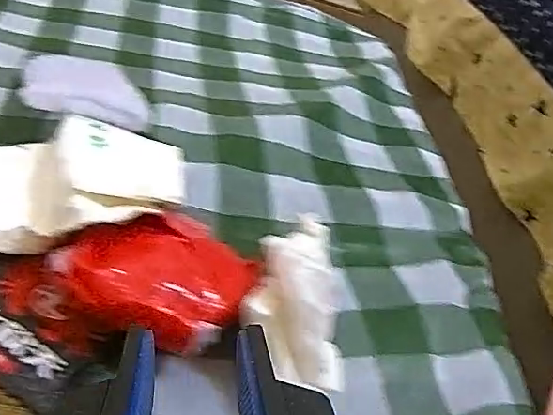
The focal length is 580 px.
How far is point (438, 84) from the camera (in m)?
0.809
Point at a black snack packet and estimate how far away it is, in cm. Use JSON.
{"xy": [0, 356], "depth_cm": 17.9}
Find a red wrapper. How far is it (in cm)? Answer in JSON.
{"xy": [150, 281], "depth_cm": 19.2}
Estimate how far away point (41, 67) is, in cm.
31.9
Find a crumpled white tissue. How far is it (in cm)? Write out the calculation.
Location: (300, 309)
Endpoints: (242, 307), (337, 305)
Size in the image = √((337 - 242)² + (307 - 305)²) = 95 px
Real size ≈ 3.4 cm
Depth = focal length × real size / size in the image = 580 × 3.4 / 95 = 20.8 cm
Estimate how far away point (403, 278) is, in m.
0.264
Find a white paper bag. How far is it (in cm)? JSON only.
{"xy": [47, 187], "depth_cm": 24.0}
